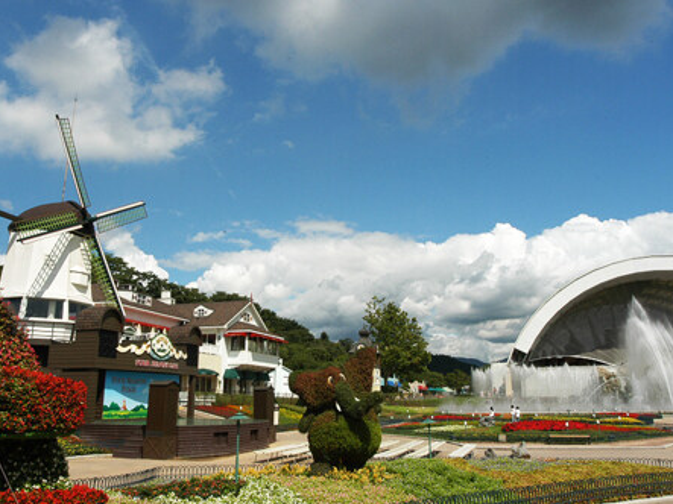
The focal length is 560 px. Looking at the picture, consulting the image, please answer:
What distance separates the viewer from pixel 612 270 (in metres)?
67.6

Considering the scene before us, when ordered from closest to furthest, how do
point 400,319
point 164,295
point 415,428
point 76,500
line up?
point 76,500
point 415,428
point 164,295
point 400,319

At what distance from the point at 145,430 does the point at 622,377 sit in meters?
51.5

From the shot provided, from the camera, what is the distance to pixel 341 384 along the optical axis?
534 inches

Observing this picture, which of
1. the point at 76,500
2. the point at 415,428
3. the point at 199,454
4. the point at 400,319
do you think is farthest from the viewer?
the point at 400,319

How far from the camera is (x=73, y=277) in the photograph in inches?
1278

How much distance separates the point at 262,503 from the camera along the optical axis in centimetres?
1055

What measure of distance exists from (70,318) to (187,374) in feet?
26.3

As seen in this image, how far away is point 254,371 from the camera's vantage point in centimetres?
4925

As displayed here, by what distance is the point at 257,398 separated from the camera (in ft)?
91.4

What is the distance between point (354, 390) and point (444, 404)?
164 feet

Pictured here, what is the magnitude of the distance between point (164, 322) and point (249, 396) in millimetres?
10062

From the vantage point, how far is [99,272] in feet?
110

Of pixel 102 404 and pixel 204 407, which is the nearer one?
pixel 102 404

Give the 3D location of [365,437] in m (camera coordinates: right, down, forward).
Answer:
(0.71, 4.61, 13.97)

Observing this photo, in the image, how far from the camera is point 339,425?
13.9 m

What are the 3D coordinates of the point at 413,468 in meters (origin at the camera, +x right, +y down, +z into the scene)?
(2.04, 5.72, 14.95)

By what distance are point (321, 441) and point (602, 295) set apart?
68.7 metres

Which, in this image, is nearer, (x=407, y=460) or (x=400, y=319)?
(x=407, y=460)

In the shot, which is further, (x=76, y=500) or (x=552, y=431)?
(x=552, y=431)

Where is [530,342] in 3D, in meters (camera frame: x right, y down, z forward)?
(23.51, 10.94, 68.28)

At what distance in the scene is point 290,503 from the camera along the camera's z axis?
34.6 ft

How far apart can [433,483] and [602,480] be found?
13.1 feet
